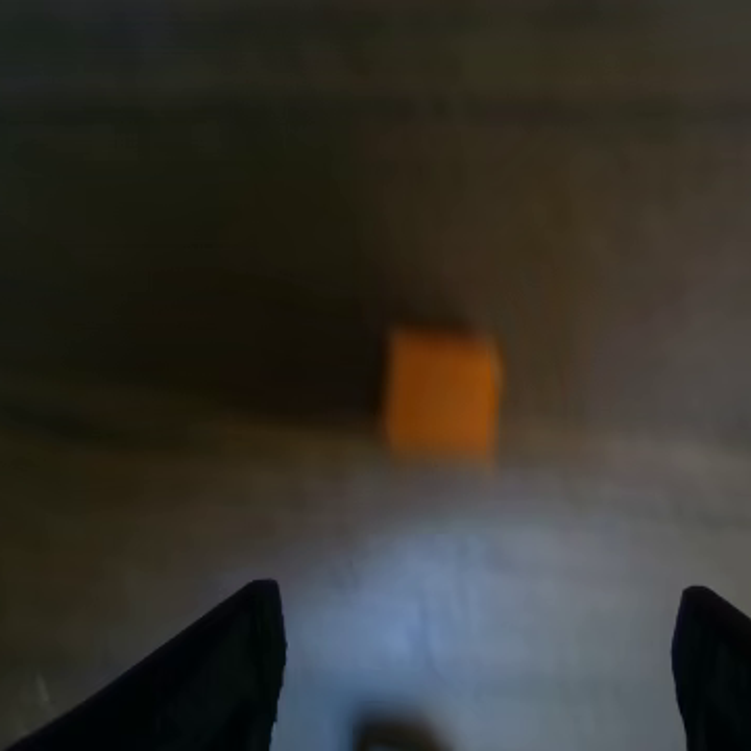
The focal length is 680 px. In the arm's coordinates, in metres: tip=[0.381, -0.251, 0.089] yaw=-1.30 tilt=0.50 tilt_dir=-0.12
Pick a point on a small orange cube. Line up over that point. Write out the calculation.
Small orange cube: at (441, 397)
Spot straight below the gripper: (424, 500)
Offset right in the image ~ 0.002 m
Offset up in the image ~ 0.030 m
Image right, in the arm's axes = (cos(yaw), sin(yaw)) = (cos(-1.30), sin(-1.30)) = (0.267, -0.964)
Image up, in the arm's axes = (-sin(yaw), cos(yaw)) = (0.964, 0.267)
Move = offset right * image right + offset up * image up = 0.002 * (0.267, -0.964) + 0.030 * (0.964, 0.267) = (0.029, 0.006) m
Target = tip + move = (0.381, -0.251) + (0.029, 0.006) = (0.410, -0.245) m
Length of the move = sqrt(0.029**2 + 0.006**2) = 0.030 m
Lined up already (within 0.02 m)? 0.030 >= 0.02, so no
